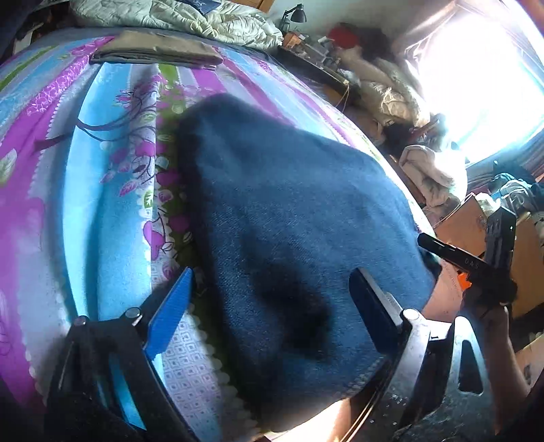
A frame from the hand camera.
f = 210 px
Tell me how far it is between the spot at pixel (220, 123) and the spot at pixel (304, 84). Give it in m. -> Roughly 0.830 m.
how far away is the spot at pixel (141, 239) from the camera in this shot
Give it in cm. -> Roughly 10.7 cm.
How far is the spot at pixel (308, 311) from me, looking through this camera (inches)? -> Roughly 4.9 in.
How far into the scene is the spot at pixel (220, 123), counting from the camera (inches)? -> Roughly 8.1 in.
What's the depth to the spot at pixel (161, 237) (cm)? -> Roughly 13.0 cm.
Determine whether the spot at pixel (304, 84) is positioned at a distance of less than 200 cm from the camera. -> Yes.
